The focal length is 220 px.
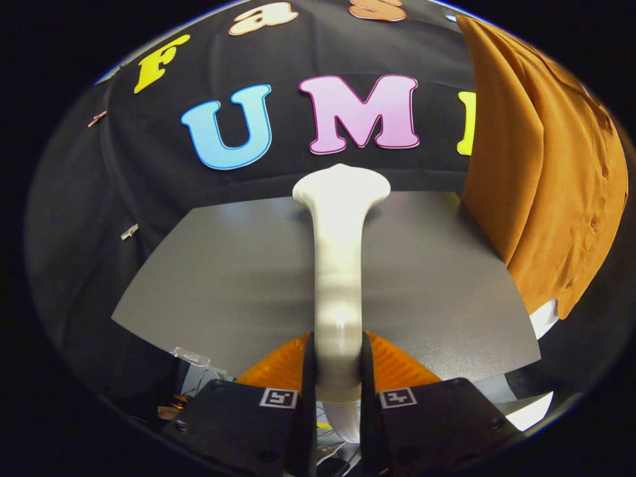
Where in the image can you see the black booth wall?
(130, 185)

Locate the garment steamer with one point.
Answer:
(337, 264)

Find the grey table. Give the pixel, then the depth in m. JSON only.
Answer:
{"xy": [230, 278], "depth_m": 0.235}

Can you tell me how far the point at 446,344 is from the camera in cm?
13.3

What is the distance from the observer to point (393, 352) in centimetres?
10.4

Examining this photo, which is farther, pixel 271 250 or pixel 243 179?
pixel 243 179

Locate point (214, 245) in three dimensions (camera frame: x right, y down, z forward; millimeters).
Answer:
(-156, 10, 300)

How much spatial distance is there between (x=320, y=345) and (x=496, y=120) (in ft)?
0.905

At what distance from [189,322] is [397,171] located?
29.05 inches

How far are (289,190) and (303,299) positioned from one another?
61.1 centimetres

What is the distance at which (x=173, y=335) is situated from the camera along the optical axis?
178 millimetres

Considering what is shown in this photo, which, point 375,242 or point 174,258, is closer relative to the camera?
point 375,242

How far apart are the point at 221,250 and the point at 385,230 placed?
0.741 ft

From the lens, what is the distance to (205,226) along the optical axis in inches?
14.05

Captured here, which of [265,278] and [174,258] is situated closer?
[265,278]

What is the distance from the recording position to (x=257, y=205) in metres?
0.384

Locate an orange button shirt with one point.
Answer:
(542, 178)

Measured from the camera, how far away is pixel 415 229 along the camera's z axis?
0.261m

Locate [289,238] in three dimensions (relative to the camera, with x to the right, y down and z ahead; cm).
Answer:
(-3.6, 0.0, 27.7)

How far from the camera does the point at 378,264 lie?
224 millimetres

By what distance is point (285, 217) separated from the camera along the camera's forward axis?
0.322 meters
